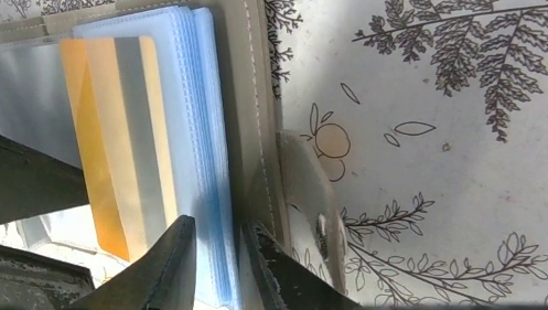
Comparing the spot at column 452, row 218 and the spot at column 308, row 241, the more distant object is the spot at column 308, row 241.
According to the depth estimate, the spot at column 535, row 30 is 10.1 centimeters from the camera.
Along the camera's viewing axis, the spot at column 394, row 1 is 11.3 centimeters out.
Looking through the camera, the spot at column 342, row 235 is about 13.0 centimeters away.
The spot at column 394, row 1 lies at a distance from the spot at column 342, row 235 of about 6.0 centimeters.
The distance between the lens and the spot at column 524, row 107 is 10.6 centimeters.
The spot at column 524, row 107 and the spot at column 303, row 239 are 6.7 centimeters apart.
